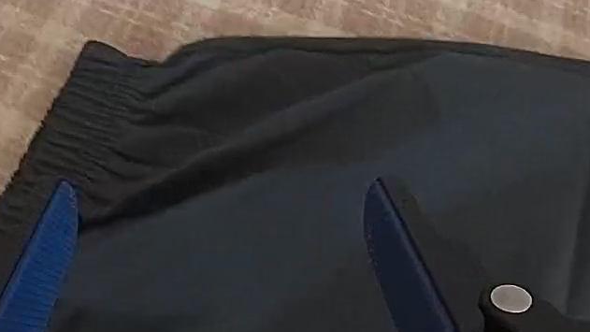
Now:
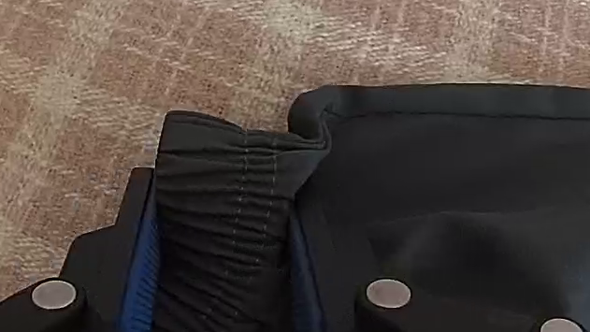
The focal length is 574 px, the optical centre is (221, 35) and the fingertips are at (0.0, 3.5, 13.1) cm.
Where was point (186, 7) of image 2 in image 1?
out of view
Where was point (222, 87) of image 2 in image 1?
[160, 34]
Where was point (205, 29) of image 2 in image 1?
[151, 0]
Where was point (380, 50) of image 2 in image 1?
[262, 14]
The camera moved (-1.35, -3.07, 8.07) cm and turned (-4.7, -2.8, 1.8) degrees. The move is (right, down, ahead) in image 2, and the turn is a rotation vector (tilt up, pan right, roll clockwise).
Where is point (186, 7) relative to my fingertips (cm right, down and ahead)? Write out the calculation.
In image 1: out of view, so can't triangulate
Depth by eye ≈ 14.9 cm
Right of the camera = (x - centre x) · depth / focal length = (186 - 221) · 14.9 / 574 = -0.9 cm
Down from the camera = (y - centre y) · depth / focal length = (7 - 35) · 14.9 / 574 = -0.7 cm
Offset = (right, down, depth) - fingertips = (-0.9, -0.7, 14.9) - (0.0, 3.5, 13.1) = (-0.9, -4.2, 1.8) cm
If I closed now, would that point be between the fingertips? no
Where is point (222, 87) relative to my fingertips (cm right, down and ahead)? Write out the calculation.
In image 1: (160, 34)
Lens distortion: small
Corrected for the turn = (160, 34) rotated by (4.7, 2.8, -1.8) degrees = (187, -12)
Shift in y = -12 - 87 = -99 px
Pixels from centre = -12 - 35 = -47 px
Depth = (focal length · move down - pixels from centre · move ahead) / shift = (574 · (-3.07) - (-47) · 8.07) / (-99) = (-1762.18 - (-379.29)) / (-99) = -1382.89 / (-99) = 14.0 cm
Right of the camera = (x - centre x) · depth / focal length = (222 - 221) · 14.0 / 574 = 0.0 cm
Down from the camera = (y - centre y) · depth / focal length = (87 - 35) · 14.0 / 574 = 1.3 cm
Offset = (right, down, depth) - fingertips = (0.0, 1.3, 14.0) - (0.0, 3.5, 13.1) = (0.0, -2.2, 0.9) cm
If I closed now, would that point be between the fingertips? no
